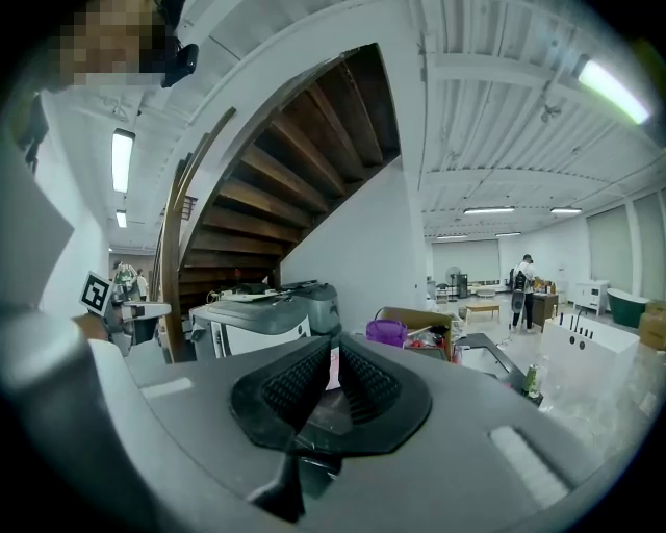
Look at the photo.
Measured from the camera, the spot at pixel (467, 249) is 4.44 meters away.
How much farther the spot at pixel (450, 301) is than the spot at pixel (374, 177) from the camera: 3.05 meters.
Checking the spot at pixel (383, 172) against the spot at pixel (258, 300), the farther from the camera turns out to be the spot at pixel (383, 172).
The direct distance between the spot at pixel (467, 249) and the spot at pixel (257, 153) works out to 6.22 meters.
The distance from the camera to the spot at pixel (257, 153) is 0.84 meters.
